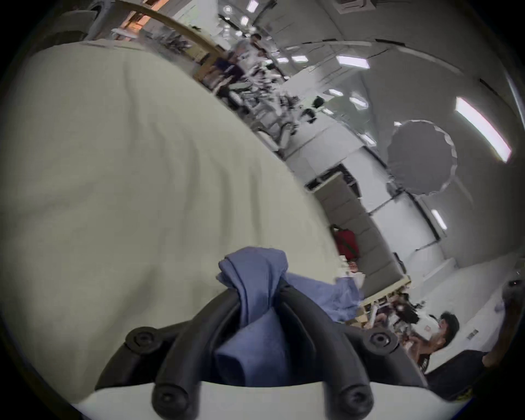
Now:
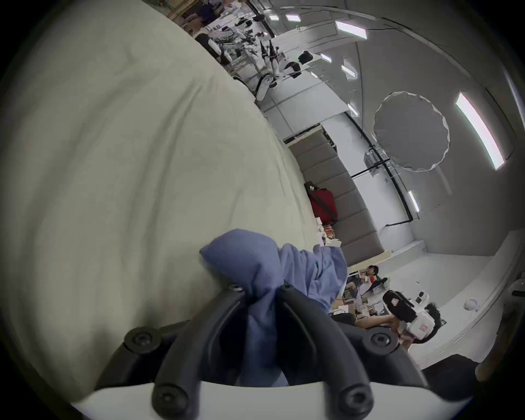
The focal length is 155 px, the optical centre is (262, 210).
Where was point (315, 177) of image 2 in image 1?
[339, 218]
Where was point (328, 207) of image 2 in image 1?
[351, 246]
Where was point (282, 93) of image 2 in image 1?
[302, 137]
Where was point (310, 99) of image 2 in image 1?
[328, 140]
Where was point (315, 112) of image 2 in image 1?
[334, 152]
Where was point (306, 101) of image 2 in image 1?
[324, 142]
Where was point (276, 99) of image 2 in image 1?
[298, 143]
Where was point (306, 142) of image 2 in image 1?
[329, 187]
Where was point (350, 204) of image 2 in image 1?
[370, 239]
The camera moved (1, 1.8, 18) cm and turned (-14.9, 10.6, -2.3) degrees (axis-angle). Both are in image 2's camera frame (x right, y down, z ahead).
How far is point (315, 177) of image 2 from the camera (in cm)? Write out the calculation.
Match in image 1: (339, 218)
Lens distortion: too large to triangulate
Estimated depth ≈ 113.8 cm
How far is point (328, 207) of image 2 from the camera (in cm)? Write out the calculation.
Match in image 1: (351, 246)
Lens distortion: too large to triangulate
Estimated depth ≈ 95.1 cm
